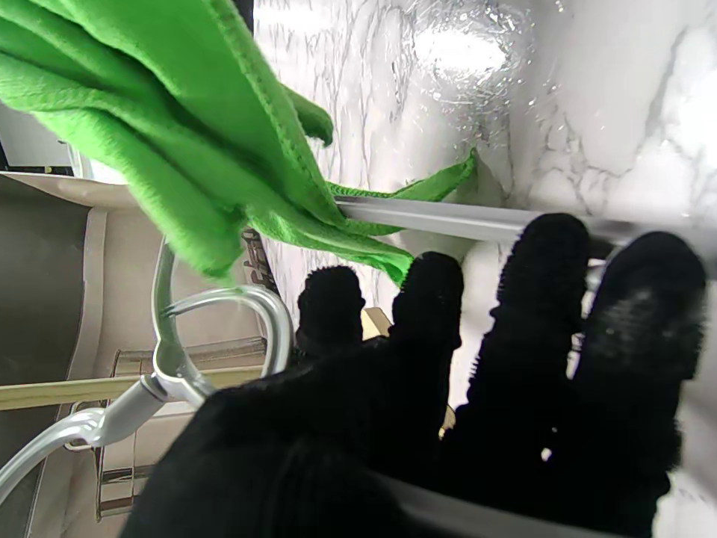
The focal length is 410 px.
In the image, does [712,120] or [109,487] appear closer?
[712,120]

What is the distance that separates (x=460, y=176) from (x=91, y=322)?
26.37 inches

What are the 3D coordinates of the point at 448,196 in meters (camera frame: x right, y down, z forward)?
(0.054, -0.043, 0.246)

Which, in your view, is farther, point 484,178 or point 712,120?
point 484,178

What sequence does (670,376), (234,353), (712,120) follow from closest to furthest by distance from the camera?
1. (670,376)
2. (712,120)
3. (234,353)

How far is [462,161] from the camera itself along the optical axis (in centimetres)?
24.4

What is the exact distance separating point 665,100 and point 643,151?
1.7cm

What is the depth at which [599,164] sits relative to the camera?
0.545 feet

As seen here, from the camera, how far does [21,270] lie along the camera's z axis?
2.195 feet

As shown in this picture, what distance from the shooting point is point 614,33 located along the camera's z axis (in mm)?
156

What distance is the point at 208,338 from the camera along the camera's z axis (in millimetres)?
702

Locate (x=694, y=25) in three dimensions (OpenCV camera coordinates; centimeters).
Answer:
(10.8, -7.8, 13.2)

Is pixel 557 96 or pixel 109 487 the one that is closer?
pixel 557 96

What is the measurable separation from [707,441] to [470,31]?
0.720 feet

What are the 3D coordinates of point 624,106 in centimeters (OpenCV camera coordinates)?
(10.0, -6.1, 15.5)

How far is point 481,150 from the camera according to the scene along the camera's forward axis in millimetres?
230

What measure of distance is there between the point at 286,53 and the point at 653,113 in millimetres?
544

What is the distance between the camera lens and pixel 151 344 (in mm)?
670

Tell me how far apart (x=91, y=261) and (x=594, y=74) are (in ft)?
2.56

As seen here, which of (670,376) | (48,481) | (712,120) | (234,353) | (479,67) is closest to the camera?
(670,376)

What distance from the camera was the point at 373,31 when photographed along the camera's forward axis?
33.6cm

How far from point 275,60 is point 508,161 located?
1.784 feet

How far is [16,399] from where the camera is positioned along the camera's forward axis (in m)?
0.27
